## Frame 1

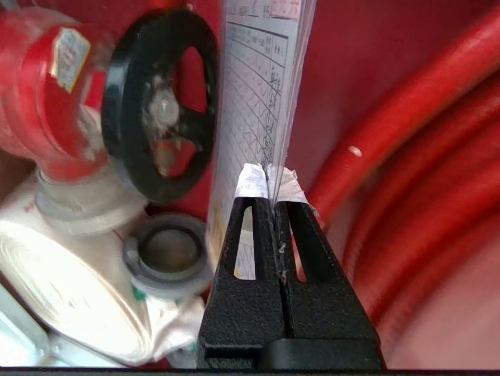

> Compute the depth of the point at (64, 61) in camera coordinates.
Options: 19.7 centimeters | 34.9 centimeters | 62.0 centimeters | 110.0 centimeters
19.7 centimeters
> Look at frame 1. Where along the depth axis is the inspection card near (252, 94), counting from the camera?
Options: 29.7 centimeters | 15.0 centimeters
15.0 centimeters
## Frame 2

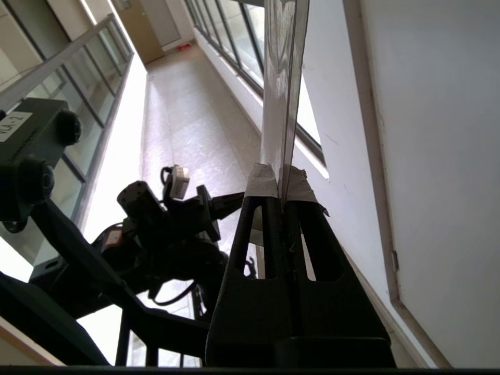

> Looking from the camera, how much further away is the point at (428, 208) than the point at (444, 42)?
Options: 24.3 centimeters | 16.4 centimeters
24.3 centimeters
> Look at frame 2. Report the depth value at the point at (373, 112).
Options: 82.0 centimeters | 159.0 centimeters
82.0 centimeters
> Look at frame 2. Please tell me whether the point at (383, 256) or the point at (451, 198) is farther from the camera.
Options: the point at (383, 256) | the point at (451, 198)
the point at (383, 256)
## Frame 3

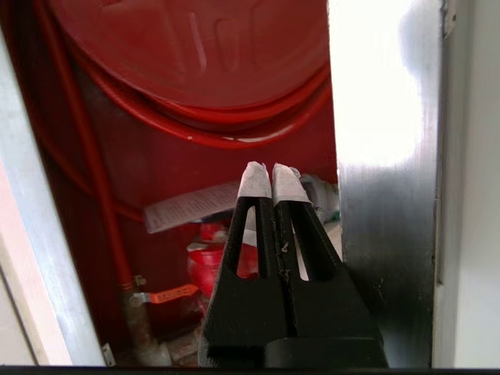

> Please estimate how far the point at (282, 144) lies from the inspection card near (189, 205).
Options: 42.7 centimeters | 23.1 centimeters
23.1 centimeters
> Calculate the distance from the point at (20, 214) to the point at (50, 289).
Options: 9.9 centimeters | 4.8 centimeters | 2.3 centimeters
9.9 centimeters
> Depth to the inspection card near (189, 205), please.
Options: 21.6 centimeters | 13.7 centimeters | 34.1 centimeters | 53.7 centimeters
53.7 centimeters
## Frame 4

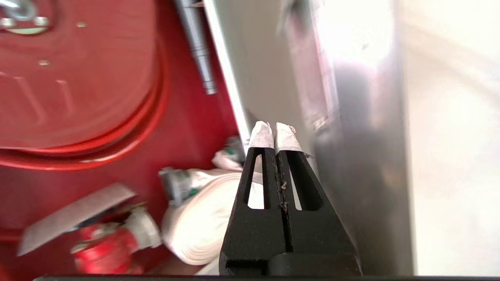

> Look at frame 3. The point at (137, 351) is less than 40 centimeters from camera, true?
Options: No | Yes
No
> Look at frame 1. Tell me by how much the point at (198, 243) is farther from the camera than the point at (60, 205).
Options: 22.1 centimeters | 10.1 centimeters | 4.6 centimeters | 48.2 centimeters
10.1 centimeters
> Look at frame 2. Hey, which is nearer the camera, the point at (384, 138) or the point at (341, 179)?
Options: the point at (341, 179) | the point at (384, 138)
the point at (384, 138)
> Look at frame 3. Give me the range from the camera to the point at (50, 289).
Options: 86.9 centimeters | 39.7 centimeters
39.7 centimeters
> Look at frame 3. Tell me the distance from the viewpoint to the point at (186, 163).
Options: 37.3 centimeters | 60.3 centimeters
60.3 centimeters
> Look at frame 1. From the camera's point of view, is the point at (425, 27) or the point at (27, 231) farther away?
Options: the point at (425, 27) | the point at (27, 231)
the point at (27, 231)
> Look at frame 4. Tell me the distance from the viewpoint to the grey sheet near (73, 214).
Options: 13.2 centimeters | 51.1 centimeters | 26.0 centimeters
51.1 centimeters
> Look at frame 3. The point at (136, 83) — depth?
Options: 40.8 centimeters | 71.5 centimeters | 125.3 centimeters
40.8 centimeters
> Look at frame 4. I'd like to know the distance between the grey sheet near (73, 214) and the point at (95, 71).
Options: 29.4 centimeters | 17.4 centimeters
29.4 centimeters
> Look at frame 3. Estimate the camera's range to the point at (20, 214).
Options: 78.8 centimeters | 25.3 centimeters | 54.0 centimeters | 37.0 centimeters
37.0 centimeters
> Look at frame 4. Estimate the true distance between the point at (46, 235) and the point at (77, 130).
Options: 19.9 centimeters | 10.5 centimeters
19.9 centimeters
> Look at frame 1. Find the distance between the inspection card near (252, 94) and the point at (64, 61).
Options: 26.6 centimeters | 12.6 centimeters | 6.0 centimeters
12.6 centimeters
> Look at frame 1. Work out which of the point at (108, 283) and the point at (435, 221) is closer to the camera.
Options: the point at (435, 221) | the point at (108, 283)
the point at (435, 221)
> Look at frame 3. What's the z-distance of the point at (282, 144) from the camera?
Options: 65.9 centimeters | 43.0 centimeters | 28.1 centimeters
65.9 centimeters
